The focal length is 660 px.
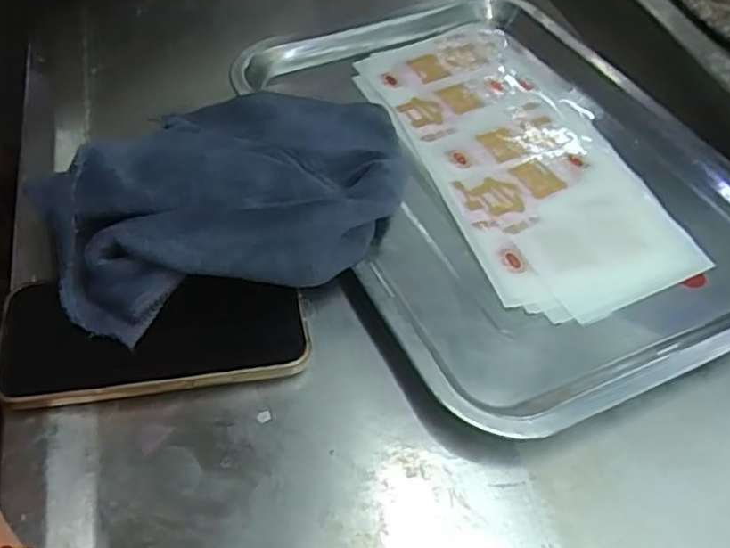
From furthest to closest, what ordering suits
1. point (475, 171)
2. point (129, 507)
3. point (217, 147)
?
point (475, 171)
point (217, 147)
point (129, 507)

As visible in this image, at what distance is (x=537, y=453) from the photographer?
332 mm

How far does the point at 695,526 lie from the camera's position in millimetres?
321

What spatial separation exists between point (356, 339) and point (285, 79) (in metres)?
0.242

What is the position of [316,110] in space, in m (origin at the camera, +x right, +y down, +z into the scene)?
(-0.033, -0.110, 0.446)

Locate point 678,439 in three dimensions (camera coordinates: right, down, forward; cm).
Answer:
(15.4, 8.2, 34.6)

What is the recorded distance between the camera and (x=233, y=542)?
0.289 meters

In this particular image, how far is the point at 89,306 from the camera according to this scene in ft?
1.105

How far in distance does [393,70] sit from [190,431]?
325mm

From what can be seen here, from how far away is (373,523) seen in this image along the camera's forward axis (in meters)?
0.303

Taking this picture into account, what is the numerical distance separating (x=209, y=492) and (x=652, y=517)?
0.675ft

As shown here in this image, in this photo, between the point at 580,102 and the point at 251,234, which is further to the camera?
the point at 580,102

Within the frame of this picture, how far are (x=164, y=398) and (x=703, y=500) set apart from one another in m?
0.263

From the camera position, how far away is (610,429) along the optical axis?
344 mm

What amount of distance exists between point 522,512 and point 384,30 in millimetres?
388

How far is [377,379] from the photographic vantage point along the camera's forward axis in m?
0.348

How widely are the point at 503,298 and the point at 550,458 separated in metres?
0.093

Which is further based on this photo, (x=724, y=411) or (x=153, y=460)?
(x=724, y=411)

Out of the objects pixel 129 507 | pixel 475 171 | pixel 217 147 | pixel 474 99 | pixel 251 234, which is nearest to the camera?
pixel 129 507

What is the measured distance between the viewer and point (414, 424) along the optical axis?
0.333m

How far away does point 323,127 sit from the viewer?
42.8cm

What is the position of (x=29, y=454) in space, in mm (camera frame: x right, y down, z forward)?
(-160, 86, 302)

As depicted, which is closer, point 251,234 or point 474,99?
point 251,234
